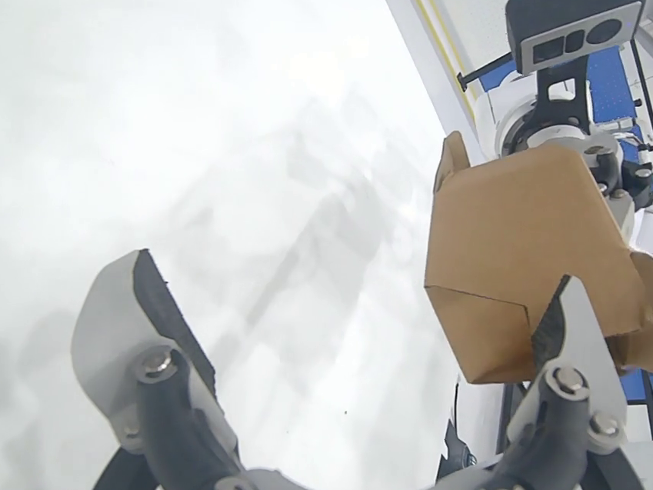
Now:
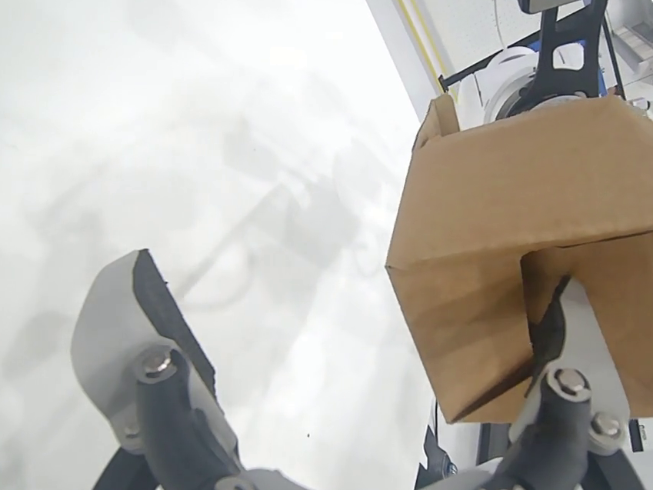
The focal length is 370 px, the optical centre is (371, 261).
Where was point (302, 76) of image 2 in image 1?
[337, 88]
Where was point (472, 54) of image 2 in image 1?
[489, 51]
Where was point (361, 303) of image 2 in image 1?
[392, 296]
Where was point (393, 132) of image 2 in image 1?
[418, 136]
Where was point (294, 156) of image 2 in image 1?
[332, 162]
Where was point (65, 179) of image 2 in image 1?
[156, 188]
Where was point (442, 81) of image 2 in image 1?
[461, 78]
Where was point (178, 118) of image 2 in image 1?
[238, 133]
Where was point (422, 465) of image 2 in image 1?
[443, 456]
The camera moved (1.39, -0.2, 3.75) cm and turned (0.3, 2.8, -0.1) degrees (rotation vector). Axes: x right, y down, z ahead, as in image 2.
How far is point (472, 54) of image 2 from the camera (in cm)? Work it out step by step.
Match in image 1: (489, 51)
Lens distortion: small
Without the rotation = (489, 51) rotated by (-0.3, -2.8, 0.1) degrees = (469, 57)
Shift in x = 469 - 472 = -3 px, too small to triangulate
Depth ≈ 271.5 cm
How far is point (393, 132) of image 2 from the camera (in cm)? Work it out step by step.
Match in image 1: (418, 136)
Lens distortion: small
Without the rotation = (418, 136) rotated by (-0.3, -2.8, 0.1) degrees = (400, 139)
Shift in x = 400 - 393 = 7 px, too small to triangulate
Depth ≈ 57.0 cm
